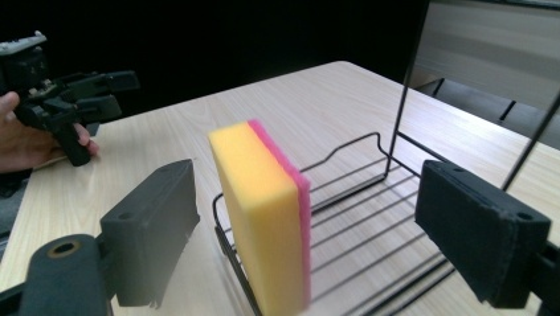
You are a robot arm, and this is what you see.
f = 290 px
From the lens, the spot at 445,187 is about 8.4 cm away.
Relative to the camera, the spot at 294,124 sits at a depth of 43.5 cm.
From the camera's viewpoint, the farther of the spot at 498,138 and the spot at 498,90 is the spot at 498,90.
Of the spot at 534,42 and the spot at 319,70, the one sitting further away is the spot at 534,42.
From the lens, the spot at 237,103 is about 50.8 cm away.
